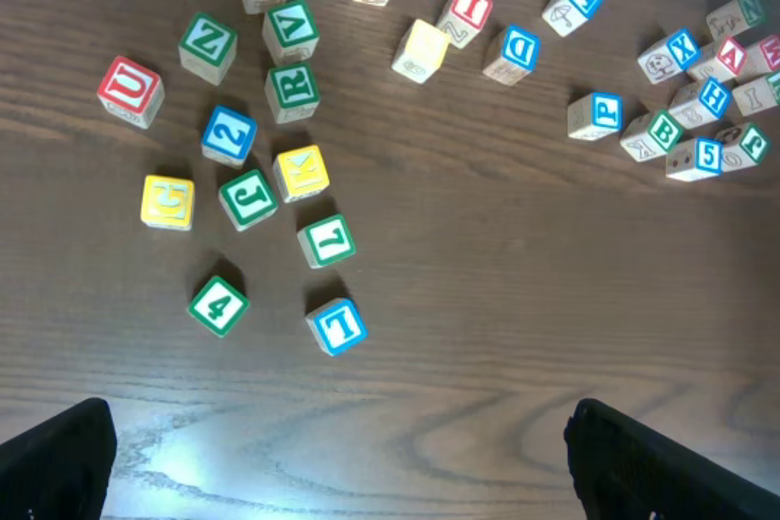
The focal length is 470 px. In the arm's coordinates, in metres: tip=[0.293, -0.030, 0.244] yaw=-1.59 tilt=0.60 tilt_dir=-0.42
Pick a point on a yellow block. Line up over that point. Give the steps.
Yellow block: pixel (168, 200)
Spot straight below the gripper: (243, 336)
Offset right in the picture ≈ -0.053 m
Offset up in the picture ≈ 0.089 m
Picture right, in the arm's axes = (cos(yaw), sin(yaw)) = (cos(-1.59), sin(-1.59)) = (-0.019, -1.000)
Picture up, in the arm's axes = (-sin(yaw), cos(yaw)) = (1.000, -0.019)
Move = offset right × picture right + offset up × picture up = -0.053 × (-0.019, -1.000) + 0.089 × (1.000, -0.019) = (0.090, 0.051) m
Target = tip + move = (0.293, -0.030) + (0.090, 0.051) = (0.383, 0.021) m
Length of the move = √(0.090² + 0.051²) = 0.103 m
Already lined up (within 0.02 m)? 0.103 ≥ 0.02, so no
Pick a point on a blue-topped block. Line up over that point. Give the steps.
Blue-topped block: pixel (233, 127)
Spot straight below the gripper: (243, 336)
Offset right in the picture ≈ -0.014 m
Offset up in the picture ≈ 0.141 m
Picture right, in the arm's axes = (cos(yaw), sin(yaw)) = (cos(-1.59), sin(-1.59)) = (-0.019, -1.000)
Picture up, in the arm's axes = (-sin(yaw), cos(yaw)) = (1.000, -0.019)
Move = offset right × picture right + offset up × picture up = -0.014 × (-0.019, -1.000) + 0.141 × (1.000, -0.019) = (0.141, 0.011) m
Target = tip + move = (0.293, -0.030) + (0.141, 0.011) = (0.434, -0.019) m
Length of the move = √(0.141² + 0.011²) = 0.141 m
Already lined up (within 0.02 m)? 0.141 ≥ 0.02, so no
